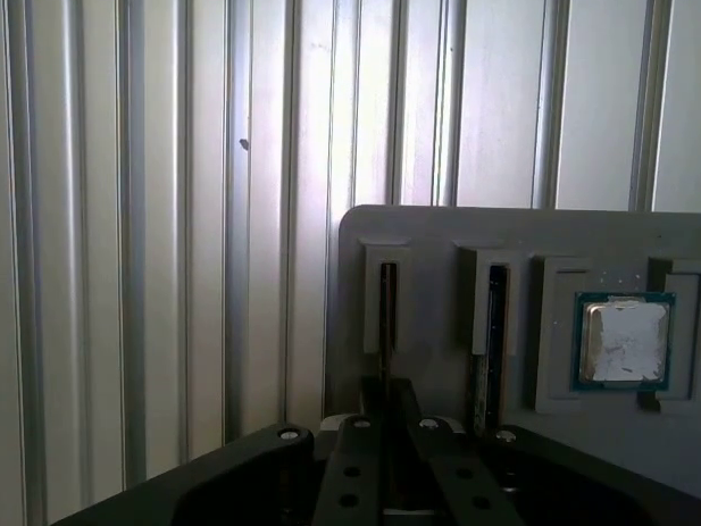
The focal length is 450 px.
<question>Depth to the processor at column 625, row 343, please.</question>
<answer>15.8 centimeters</answer>
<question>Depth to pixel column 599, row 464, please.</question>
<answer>9.3 centimeters</answer>
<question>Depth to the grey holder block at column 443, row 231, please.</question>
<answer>16.4 centimeters</answer>
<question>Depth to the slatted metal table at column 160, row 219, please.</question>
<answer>17.1 centimeters</answer>
